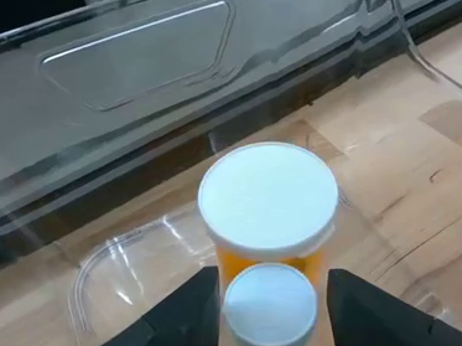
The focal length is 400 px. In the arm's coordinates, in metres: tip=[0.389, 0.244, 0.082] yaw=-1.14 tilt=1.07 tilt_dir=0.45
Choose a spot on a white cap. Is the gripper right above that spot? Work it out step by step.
White cap: at (269, 208)
Spot straight below the gripper: (275, 284)
Gap right in the image: about 0.001 m
Gap up in the image: about 0.025 m
Image right, in the arm's axes = (cos(yaw), sin(yaw)) = (cos(-1.14), sin(-1.14)) = (0.418, -0.909)
Image up, in the arm's axes = (-sin(yaw), cos(yaw)) = (0.909, 0.418)
Move = gap right * image right + gap up * image up = 0.001 * (0.418, -0.909) + 0.025 * (0.909, 0.418) = (0.023, 0.010) m
Target = tip + move = (0.389, 0.244) + (0.023, 0.010) = (0.412, 0.254) m
Distance to move = sqrt(0.023^2 + 0.010^2) = 0.025 m
Lined up (within 0.02 m)? 0.025 >= 0.02, so no
